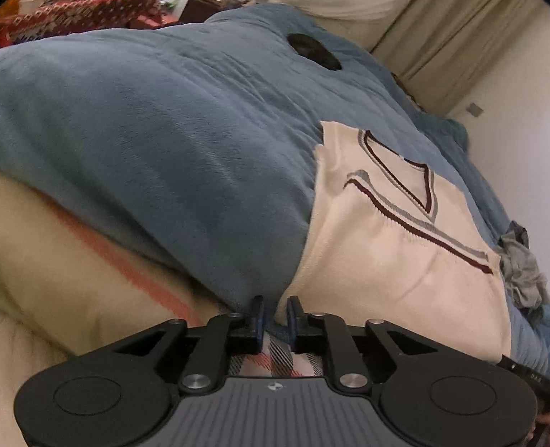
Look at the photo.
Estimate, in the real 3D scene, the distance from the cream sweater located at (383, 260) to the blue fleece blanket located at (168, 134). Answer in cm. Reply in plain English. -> distance from the cream sweater located at (383, 260) to the blue fleece blanket located at (168, 134) is roughly 18.1 centimeters
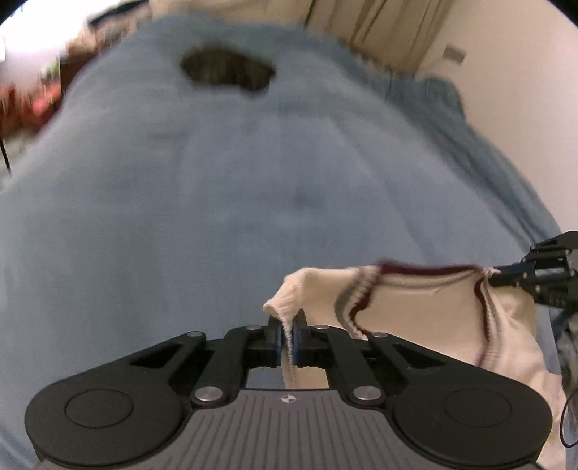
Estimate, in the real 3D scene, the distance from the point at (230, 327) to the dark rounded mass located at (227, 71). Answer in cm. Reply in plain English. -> distance from the point at (230, 327) to the dark rounded mass located at (227, 71) is roughly 69.1 centimeters
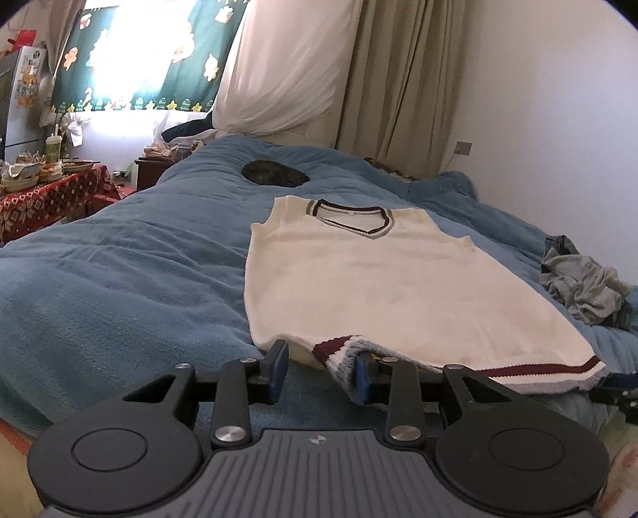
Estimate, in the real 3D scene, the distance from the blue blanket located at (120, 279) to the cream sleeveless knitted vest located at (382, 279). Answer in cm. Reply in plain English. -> distance from the blue blanket located at (120, 279) to the cream sleeveless knitted vest located at (382, 279) is roughly 30.6 centimeters
